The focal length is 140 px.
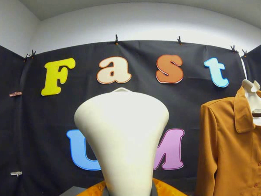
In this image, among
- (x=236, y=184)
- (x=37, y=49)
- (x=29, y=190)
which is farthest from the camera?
(x=37, y=49)

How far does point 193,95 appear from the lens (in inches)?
37.91

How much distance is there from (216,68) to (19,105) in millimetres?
1640

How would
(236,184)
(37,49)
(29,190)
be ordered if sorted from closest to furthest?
1. (236,184)
2. (29,190)
3. (37,49)

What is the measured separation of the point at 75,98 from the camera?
0.946 m

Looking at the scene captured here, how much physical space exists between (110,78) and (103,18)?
2.661ft

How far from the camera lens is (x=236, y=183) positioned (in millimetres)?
264

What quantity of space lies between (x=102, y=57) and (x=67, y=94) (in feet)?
1.351

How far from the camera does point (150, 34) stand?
45.04 inches

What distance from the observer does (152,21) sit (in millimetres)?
1203

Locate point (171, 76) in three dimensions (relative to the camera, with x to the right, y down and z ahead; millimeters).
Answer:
(299, -189, 1005)

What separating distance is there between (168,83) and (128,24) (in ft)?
2.474

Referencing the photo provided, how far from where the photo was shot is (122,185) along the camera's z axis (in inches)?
3.73

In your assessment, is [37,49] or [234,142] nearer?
[234,142]

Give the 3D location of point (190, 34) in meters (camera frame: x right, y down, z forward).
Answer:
(0.566, -0.718, 1.157)

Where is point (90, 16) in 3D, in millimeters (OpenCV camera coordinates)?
(-415, -1019, 1242)

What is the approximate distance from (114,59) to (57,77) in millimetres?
451

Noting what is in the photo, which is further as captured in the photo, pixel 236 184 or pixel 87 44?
pixel 87 44

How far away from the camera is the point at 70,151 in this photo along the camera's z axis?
0.842 metres

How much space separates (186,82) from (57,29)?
54.47 inches

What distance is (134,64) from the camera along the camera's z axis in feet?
3.387

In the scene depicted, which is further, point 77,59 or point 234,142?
point 77,59

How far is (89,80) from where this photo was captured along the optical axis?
3.233 feet
